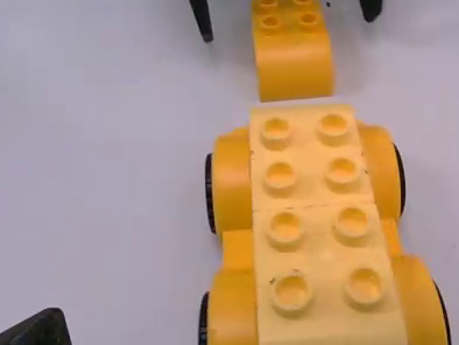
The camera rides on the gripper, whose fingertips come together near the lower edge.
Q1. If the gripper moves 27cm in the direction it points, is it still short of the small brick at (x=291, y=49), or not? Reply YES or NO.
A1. NO

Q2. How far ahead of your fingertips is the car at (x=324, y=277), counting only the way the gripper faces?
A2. That'd be 0.012m.

